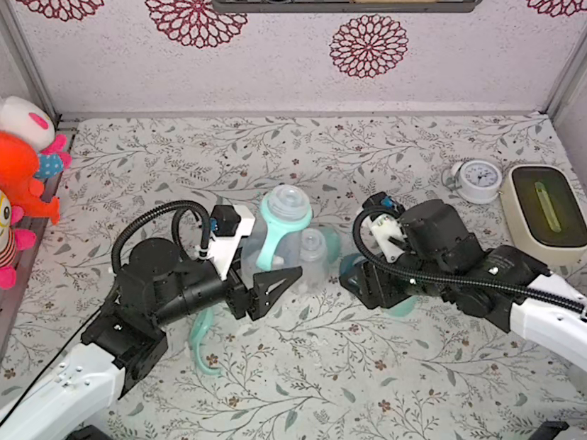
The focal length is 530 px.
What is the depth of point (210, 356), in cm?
88.1
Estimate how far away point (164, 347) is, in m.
0.63
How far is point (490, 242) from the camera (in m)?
1.03
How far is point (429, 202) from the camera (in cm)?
64.2
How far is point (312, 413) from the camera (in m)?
0.83
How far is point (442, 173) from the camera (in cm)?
111.9
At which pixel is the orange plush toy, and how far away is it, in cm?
(8, 157), 90.8 cm
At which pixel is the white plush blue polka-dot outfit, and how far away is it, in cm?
(20, 118), 95.5 cm
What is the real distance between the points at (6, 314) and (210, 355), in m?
0.38
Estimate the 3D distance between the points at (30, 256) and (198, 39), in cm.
55.1
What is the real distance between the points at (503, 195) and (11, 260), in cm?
93.9
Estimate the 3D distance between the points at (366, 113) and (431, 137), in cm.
16.5
